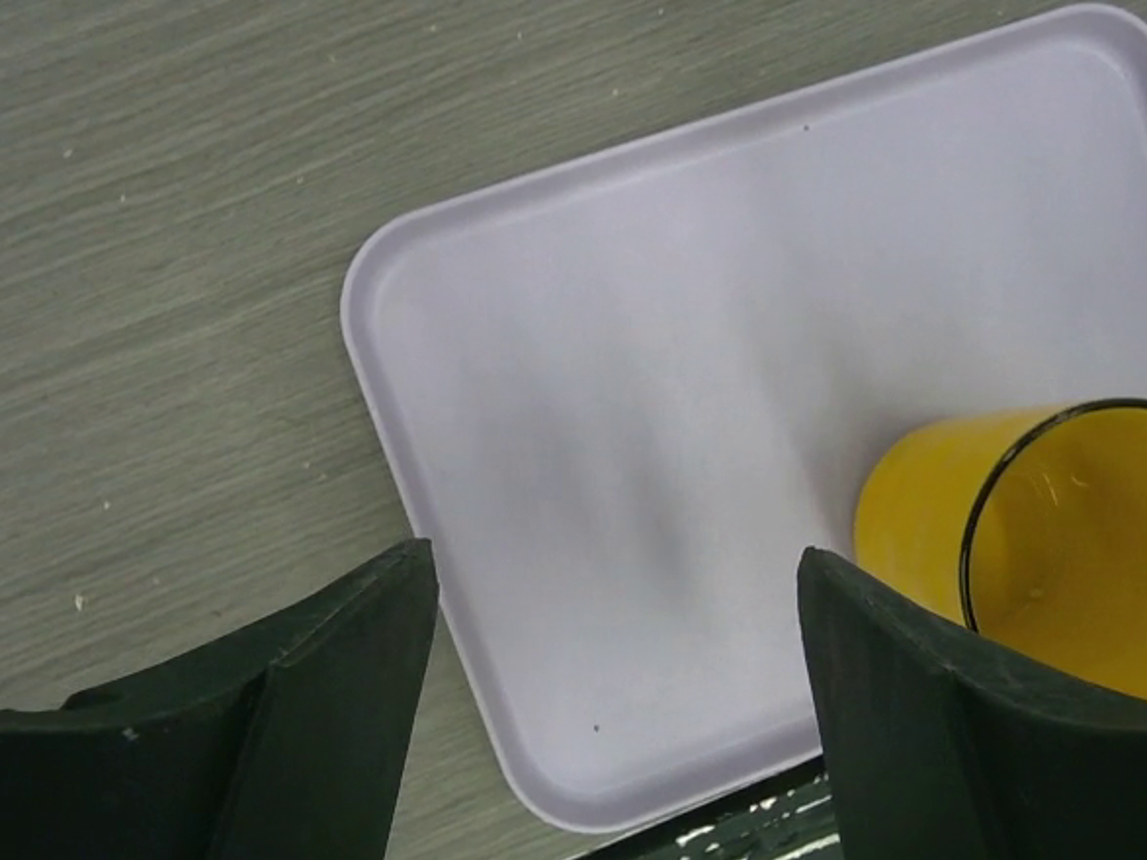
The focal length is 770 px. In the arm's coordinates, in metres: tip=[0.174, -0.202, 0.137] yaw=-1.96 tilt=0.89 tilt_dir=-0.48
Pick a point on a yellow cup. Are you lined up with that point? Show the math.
Yellow cup: pixel (1069, 532)
Spot straight below the gripper: (578, 519)
Gap right in the picture: about 0.171 m
Gap up in the picture: about -0.002 m
Picture right, in the arm's axes = (cos(yaw), sin(yaw)) = (cos(-1.96), sin(-1.96)) = (-0.379, -0.925)
Picture up, in the arm's axes = (-sin(yaw), cos(yaw)) = (0.925, -0.379)
Move = gap right * picture right + gap up * picture up = 0.171 * (-0.379, -0.925) + (-0.002) * (0.925, -0.379) = (-0.067, -0.157) m
Target = tip + move = (0.174, -0.202) + (-0.067, -0.157) = (0.107, -0.359) m
Length of the move = sqrt((-0.067)^2 + (-0.157)^2) = 0.171 m
Lined up (within 0.02 m)? 0.171 >= 0.02, so no
